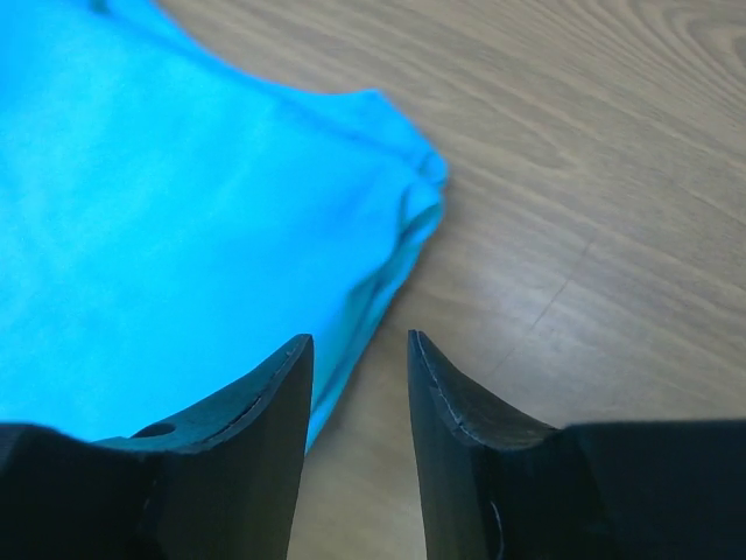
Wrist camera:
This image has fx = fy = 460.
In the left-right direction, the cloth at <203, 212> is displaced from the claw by 7 cm left.
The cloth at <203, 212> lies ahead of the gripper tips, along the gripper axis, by 8 cm.
